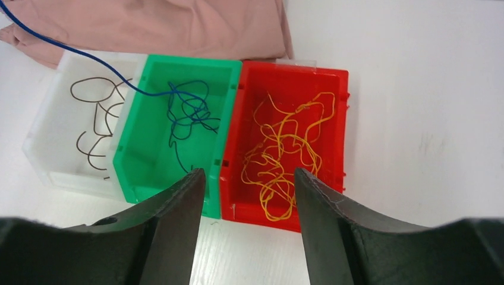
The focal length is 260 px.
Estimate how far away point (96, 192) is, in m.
0.323
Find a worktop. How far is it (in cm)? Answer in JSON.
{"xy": [416, 119], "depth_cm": 33.5}
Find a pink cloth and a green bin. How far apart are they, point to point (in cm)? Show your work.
Pink cloth: pixel (178, 24), depth ≈ 40.8 cm
Green bin: pixel (190, 60), depth ≈ 30.9 cm
Gap across the image ≈ 10.1 cm
Depth gap = 40.8 − 30.9 = 9.9 cm
Total distance = √(gap across the image² + depth gap²) = √(10.1² + 9.9²) = 14.1 cm
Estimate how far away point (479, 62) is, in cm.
34.9
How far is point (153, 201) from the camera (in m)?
0.094
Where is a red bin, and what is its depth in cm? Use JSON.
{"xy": [297, 68], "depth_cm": 28.8}
